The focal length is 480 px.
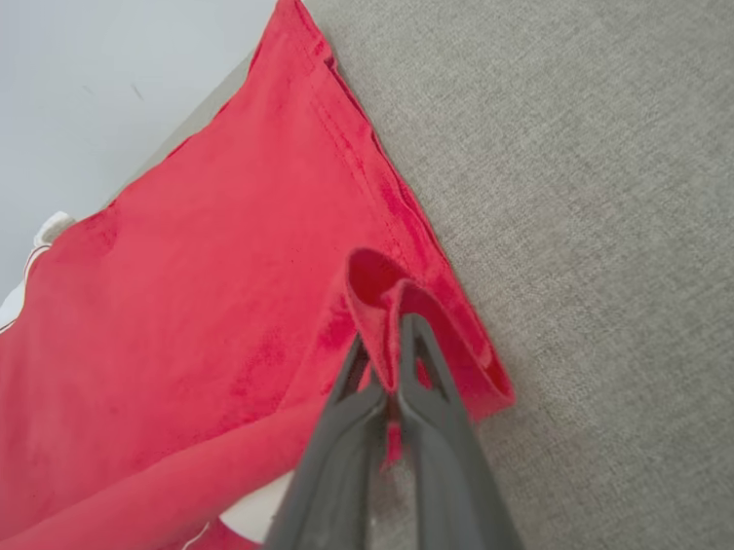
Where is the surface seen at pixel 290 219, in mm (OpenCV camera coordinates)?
(-34, -25, 224)

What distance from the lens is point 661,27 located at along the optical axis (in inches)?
5.95

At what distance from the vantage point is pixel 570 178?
0.480 feet

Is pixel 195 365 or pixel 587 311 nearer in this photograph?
pixel 587 311

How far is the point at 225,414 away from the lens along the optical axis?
0.196 metres

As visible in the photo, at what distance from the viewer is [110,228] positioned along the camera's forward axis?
0.347 meters

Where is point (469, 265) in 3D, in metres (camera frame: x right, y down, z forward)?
(0.033, -0.003, 0.154)

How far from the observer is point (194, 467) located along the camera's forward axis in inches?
5.92

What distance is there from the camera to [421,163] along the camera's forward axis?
187mm

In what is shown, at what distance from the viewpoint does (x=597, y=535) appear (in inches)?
4.14

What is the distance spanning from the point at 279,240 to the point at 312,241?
2.2cm

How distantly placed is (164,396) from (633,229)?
8.04 inches

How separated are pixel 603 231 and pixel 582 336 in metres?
0.032

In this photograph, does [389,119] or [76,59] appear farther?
[76,59]

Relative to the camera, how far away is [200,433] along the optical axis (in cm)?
19.9

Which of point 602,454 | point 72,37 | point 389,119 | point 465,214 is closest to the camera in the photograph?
point 602,454

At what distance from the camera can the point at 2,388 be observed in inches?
13.01

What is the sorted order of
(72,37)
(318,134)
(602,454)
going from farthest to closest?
(72,37) > (318,134) > (602,454)

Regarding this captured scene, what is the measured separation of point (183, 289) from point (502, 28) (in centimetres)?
19.0

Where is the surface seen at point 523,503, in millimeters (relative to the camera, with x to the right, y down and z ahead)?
(41, 60, 117)

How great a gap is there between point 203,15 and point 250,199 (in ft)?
1.218

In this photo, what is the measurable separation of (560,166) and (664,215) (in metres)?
0.037
